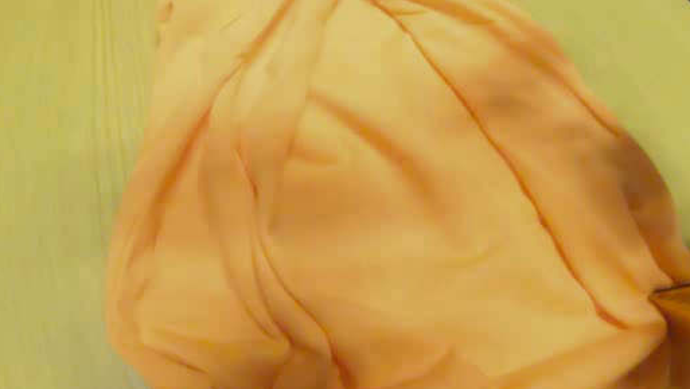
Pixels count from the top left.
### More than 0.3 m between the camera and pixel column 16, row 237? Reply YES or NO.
NO

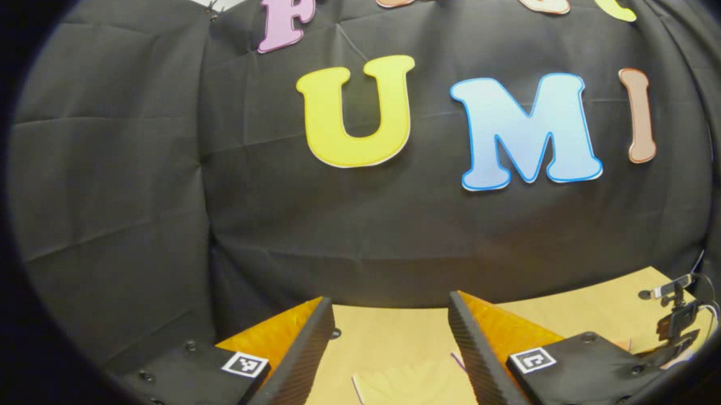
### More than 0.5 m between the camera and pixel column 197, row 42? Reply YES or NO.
YES

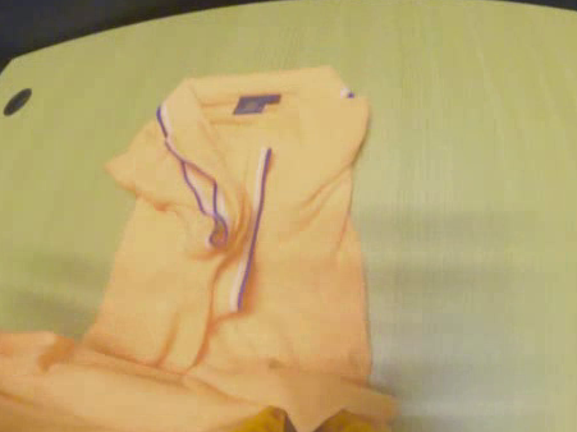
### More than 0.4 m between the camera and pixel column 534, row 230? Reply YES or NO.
NO

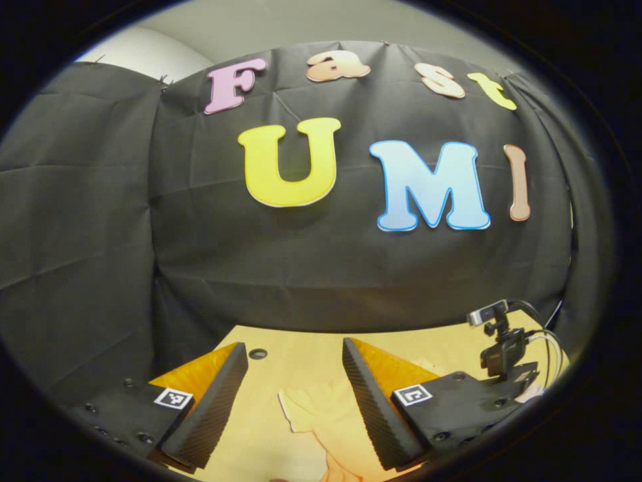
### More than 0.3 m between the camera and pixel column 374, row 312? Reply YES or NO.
YES

